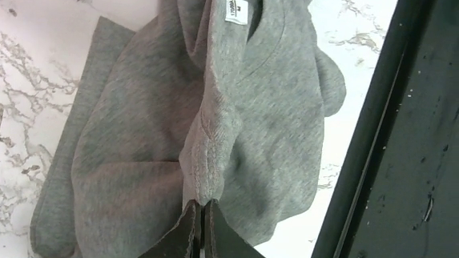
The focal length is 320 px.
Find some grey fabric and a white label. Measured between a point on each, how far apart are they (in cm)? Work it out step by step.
Grey fabric: pixel (211, 110), depth ≈ 15.0 cm
White label: pixel (237, 7), depth ≈ 18.5 cm
Difference in the image plane ≈ 6.9 cm
Depth difference = 18.5 - 15.0 = 3.5 cm
Distance = √(difference in the image plane² + depth difference²) = √(6.9² + 3.5²) = 7.7 cm
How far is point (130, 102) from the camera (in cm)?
25.2
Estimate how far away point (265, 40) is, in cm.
20.7
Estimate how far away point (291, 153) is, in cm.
22.3
